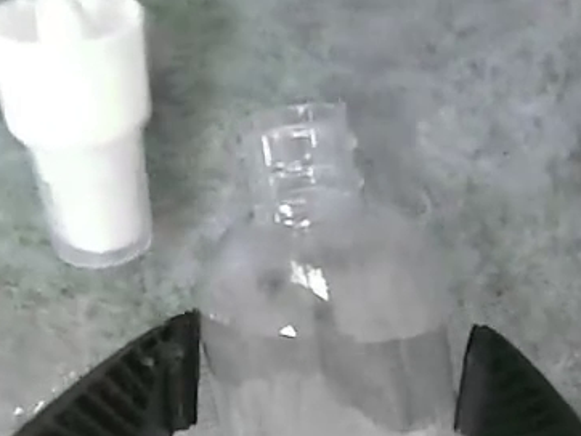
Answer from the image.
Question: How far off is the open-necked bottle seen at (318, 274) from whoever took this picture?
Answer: 12.5 cm, roughly.

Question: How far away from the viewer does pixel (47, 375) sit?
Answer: The depth is 14.8 cm.

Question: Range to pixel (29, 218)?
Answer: 13.4 cm from the camera.

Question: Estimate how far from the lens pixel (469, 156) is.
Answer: It's roughly 13.3 cm from the lens.

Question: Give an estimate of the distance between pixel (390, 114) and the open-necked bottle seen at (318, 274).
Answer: roughly 3.1 cm

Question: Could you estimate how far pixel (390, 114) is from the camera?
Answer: It's about 12.9 cm away.

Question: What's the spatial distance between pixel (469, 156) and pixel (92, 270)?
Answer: Somewhere around 7.4 cm.

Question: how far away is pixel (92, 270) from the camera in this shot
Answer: 13.9 cm from the camera.

